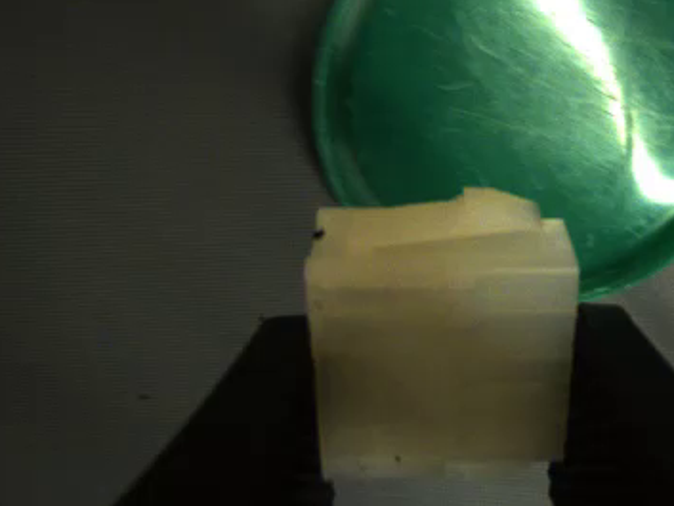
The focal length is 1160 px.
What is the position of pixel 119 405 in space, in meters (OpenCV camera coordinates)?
(-0.046, 0.032, 0.253)

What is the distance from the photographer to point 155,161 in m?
0.232

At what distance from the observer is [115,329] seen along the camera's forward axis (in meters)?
0.247

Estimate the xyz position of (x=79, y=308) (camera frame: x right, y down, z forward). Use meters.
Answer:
(-0.053, 0.011, 0.246)

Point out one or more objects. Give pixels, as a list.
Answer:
- white terminal [442, 337]

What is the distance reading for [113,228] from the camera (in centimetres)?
23.9

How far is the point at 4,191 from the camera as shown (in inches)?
9.28

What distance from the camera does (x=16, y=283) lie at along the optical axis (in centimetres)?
24.4

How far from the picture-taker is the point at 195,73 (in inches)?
8.82

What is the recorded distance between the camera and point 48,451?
0.259 meters

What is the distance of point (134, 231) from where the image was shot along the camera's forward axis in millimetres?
239

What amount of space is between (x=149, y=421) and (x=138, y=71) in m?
0.077
